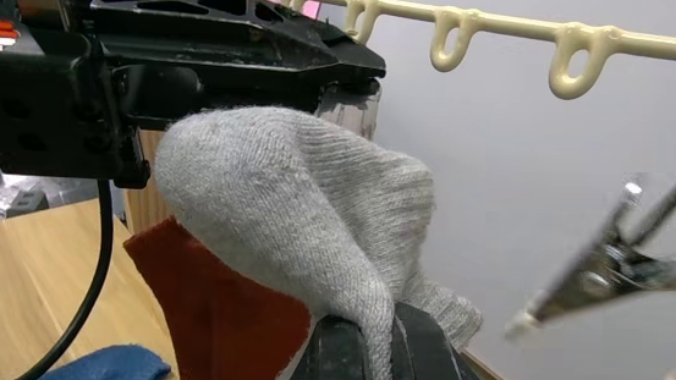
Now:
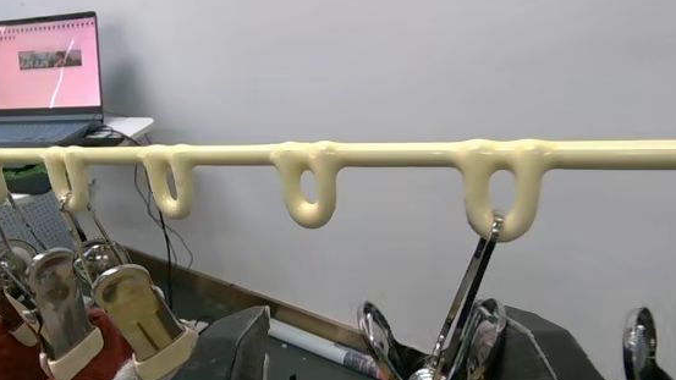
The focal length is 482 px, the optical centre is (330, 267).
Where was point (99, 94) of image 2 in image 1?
hidden
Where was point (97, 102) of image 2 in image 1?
hidden
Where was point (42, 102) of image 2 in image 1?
hidden
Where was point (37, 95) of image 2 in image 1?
hidden
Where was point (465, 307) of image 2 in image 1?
on the gripper
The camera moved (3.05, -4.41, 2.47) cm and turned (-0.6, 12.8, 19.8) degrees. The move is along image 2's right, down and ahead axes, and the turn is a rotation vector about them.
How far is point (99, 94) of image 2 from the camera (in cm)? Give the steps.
Match in image 1: hidden, so can't triangulate
Depth by eye ≈ 106.8 cm
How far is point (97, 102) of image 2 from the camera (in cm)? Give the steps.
Match in image 1: hidden, so can't triangulate
Depth by eye ≈ 107.1 cm
